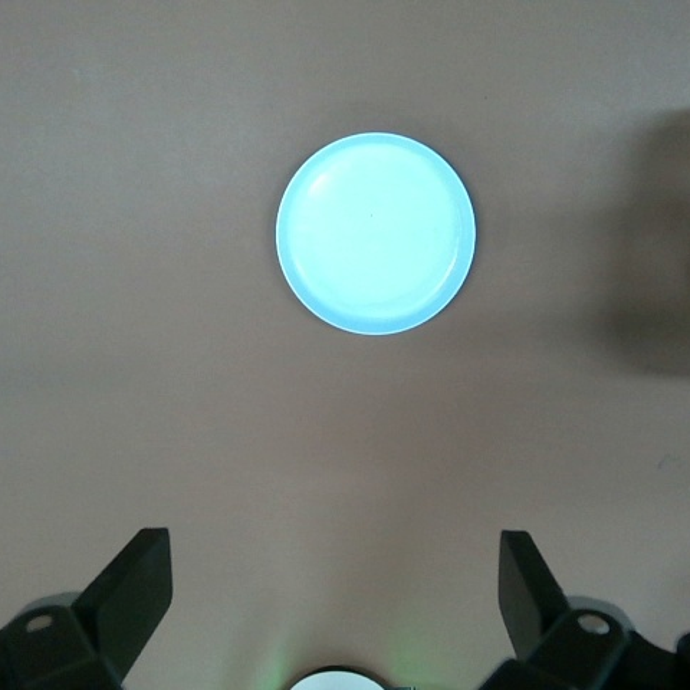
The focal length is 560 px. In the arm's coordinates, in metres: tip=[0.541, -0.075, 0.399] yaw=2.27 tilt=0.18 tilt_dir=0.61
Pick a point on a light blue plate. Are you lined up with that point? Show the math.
Light blue plate: pixel (375, 230)
Spot straight below the gripper: (364, 308)
Error right in the picture ≈ 0.013 m
Error up in the picture ≈ 0.076 m
Picture right, in the arm's axes = (cos(yaw), sin(yaw)) = (cos(2.27), sin(2.27)) = (-0.644, 0.765)
Picture up, in the arm's axes = (-sin(yaw), cos(yaw)) = (-0.765, -0.644)
Move = error right · picture right + error up · picture up = 0.013 · (-0.644, 0.765) + 0.076 · (-0.765, -0.644) = (-0.067, -0.039) m
New position = tip + move = (0.541, -0.075) + (-0.067, -0.039) = (0.474, -0.114) m
Distance to move = √((-0.067)² + (-0.039)²) = 0.078 m
Lined up (within 0.02 m)? 0.078 ≥ 0.02, so no
